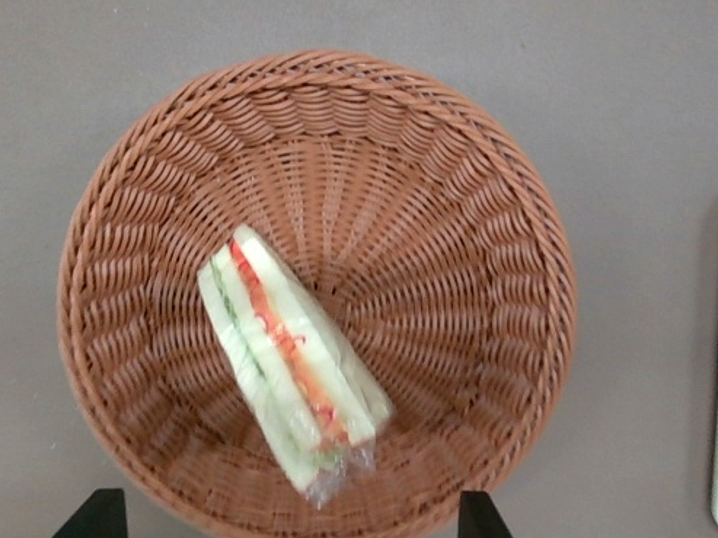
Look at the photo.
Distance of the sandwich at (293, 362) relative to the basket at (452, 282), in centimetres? 12.7 centimetres
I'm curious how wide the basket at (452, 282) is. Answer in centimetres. 28.8 centimetres
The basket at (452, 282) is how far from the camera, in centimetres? 35.5 centimetres
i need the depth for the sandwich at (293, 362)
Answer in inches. 11.0 inches
